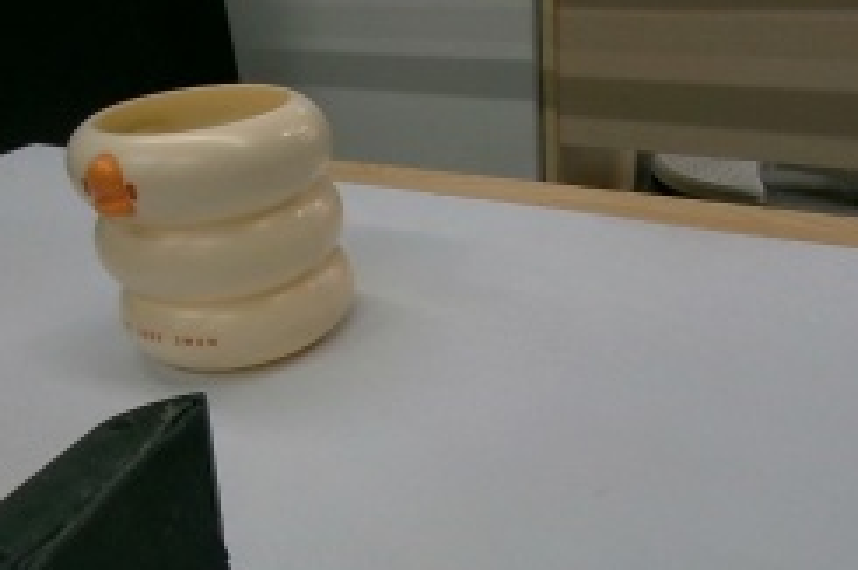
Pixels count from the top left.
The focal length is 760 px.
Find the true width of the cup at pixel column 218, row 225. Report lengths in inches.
3.8 inches.
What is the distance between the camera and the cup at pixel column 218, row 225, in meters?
0.288 meters.
